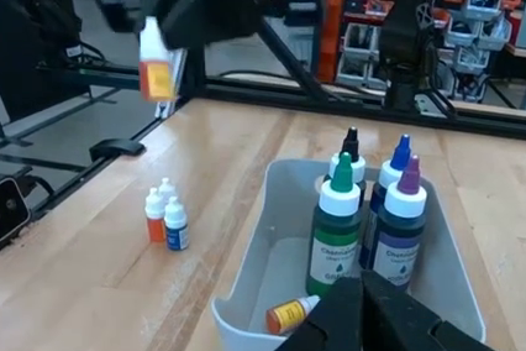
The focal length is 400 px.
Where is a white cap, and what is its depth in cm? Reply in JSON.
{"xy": [338, 203], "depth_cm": 26.6}
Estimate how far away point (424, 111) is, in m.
0.682
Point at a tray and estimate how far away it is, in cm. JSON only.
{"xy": [271, 277], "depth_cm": 33.3}
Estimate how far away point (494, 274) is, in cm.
36.8
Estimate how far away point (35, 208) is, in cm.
38.6
